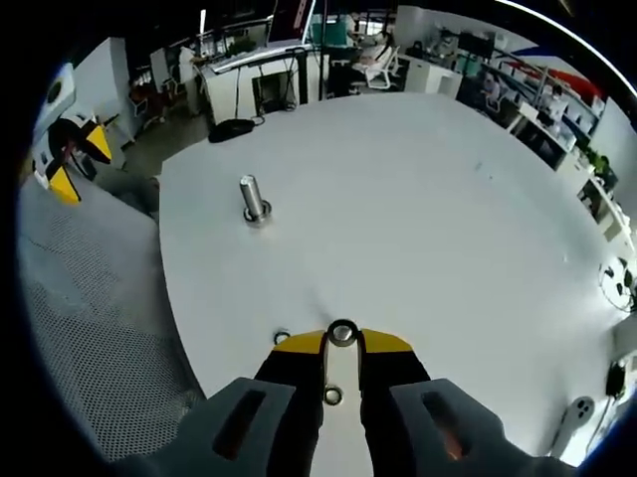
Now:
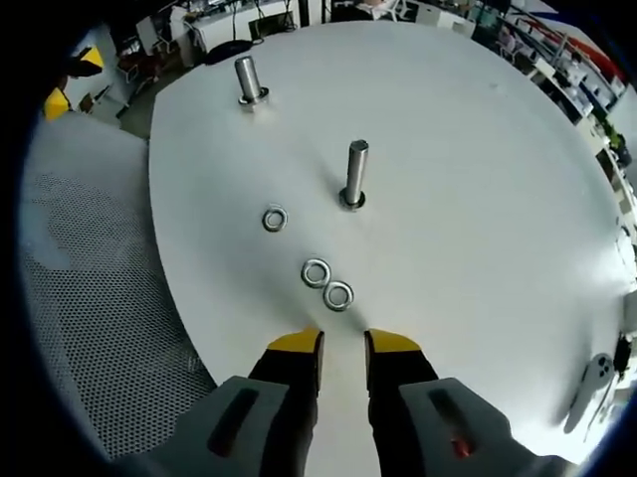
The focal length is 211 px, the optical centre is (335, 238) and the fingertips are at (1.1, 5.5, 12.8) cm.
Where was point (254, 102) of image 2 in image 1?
[258, 221]
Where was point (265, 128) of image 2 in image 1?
[270, 243]
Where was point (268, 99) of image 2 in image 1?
[271, 215]
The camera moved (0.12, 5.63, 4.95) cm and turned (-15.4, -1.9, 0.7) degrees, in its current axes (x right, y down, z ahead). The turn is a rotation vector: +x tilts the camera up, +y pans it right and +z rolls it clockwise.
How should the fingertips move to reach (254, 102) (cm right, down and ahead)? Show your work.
In image 1: (258, 221)
Lens distortion: too large to triangulate
Estimated depth ≈ 17.5 cm
Right of the camera ≈ -8.5 cm
Down from the camera ≈ -14.2 cm
Offset = (right, down, depth) - fingertips = (-8.5, -14.2, 17.5) - (1.1, 5.5, 12.8) = (-9.6, -19.7, 4.7) cm
Between the fingers? no
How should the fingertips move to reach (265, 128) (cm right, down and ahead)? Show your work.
In image 1: (270, 243)
Lens distortion: too large to triangulate
Estimated depth ≈ 17.6 cm
Right of the camera ≈ -6.8 cm
Down from the camera ≈ -10.7 cm
Offset = (right, down, depth) - fingertips = (-6.8, -10.7, 17.6) - (1.1, 5.5, 12.8) = (-7.9, -16.2, 4.8) cm
Between the fingers? no
